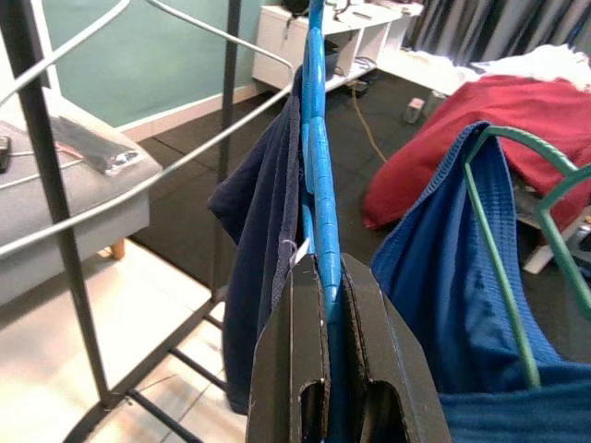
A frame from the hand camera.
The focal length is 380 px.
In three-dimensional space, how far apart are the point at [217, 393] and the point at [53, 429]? 0.329 m
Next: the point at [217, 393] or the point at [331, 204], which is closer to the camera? the point at [331, 204]
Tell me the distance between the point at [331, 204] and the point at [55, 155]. 0.407 m
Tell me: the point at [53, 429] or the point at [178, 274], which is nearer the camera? the point at [53, 429]
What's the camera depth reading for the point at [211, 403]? 0.847 m
